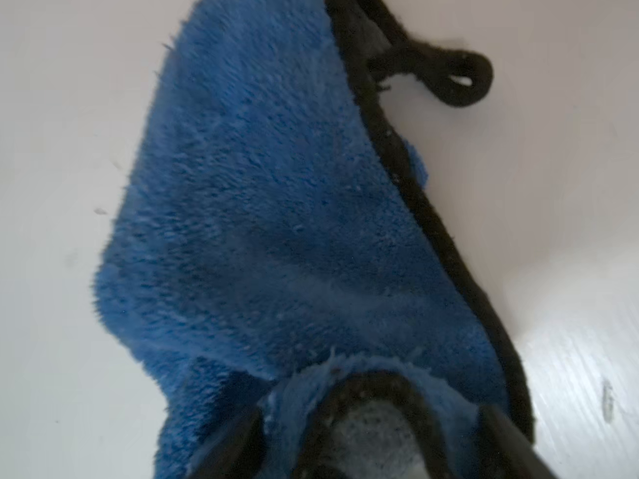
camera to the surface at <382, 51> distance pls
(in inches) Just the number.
4.7

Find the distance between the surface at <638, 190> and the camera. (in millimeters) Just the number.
101

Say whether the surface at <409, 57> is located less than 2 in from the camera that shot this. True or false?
False.

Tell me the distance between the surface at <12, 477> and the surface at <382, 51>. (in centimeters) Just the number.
33.0

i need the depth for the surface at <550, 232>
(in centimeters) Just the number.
11.3

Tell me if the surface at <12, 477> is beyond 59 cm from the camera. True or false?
False.

